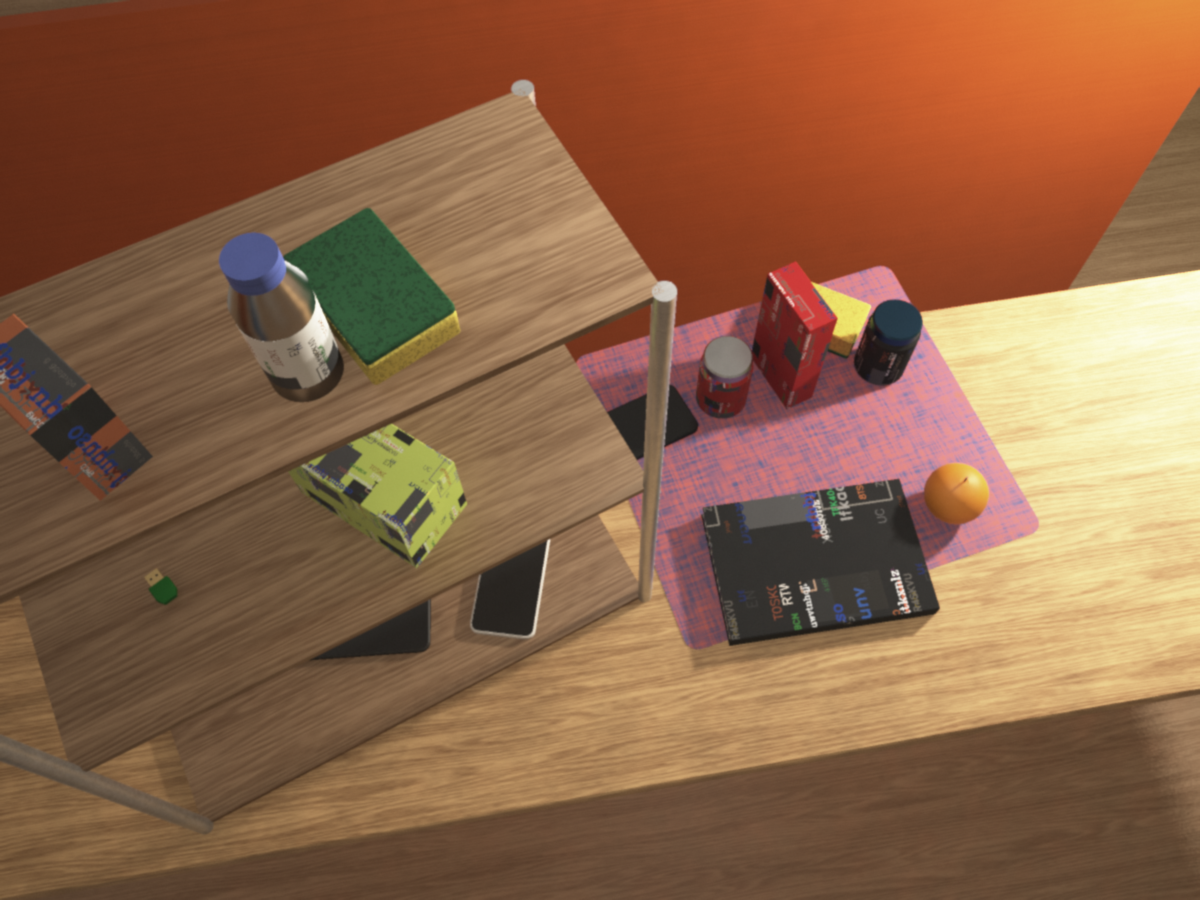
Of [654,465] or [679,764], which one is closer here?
[654,465]

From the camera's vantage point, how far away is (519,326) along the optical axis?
0.635 meters

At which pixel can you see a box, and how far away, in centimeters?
(64, 412), 52.4 centimeters

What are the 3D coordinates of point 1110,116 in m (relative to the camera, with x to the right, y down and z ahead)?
(0.752, -0.491, 1.533)

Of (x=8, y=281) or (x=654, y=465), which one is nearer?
(x=654, y=465)

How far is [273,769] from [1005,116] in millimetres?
1294

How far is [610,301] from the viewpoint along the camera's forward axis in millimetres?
642

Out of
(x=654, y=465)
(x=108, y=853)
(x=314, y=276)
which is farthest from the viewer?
(x=108, y=853)

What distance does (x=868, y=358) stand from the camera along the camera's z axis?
48.36 inches

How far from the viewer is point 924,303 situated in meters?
1.908

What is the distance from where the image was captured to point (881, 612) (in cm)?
111.6

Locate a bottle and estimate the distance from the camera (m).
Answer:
(280, 319), 0.544 m

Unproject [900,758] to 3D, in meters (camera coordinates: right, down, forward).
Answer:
(0.531, 0.545, 1.840)

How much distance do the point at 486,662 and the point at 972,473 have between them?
56.8 centimetres

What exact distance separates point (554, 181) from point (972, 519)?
689mm

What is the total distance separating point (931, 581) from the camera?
113.1 cm

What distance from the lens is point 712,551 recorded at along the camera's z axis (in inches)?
45.30

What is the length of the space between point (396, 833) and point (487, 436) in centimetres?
43.6

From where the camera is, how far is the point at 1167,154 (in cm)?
246.3
